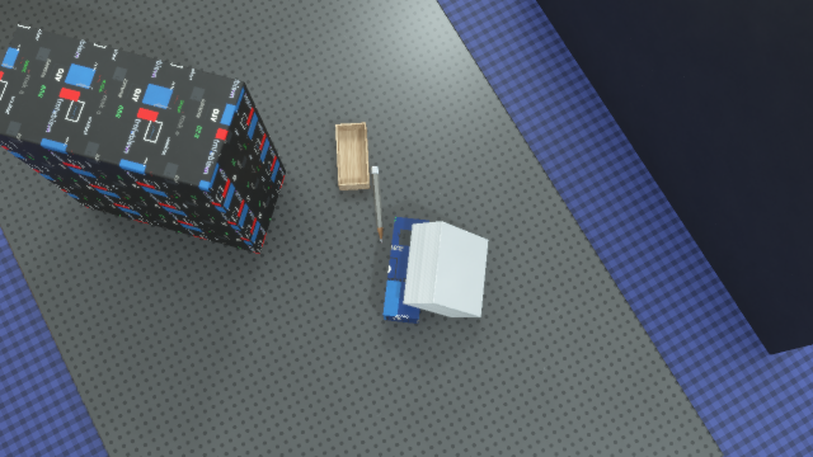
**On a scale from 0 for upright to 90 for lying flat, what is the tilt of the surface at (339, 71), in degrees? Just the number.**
90

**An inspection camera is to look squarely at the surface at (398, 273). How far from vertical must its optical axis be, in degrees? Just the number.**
0

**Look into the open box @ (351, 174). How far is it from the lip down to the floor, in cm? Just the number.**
2

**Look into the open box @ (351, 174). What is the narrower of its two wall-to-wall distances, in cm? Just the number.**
3

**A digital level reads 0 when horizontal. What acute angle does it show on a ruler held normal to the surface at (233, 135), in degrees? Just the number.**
1

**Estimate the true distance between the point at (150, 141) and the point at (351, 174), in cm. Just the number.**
29

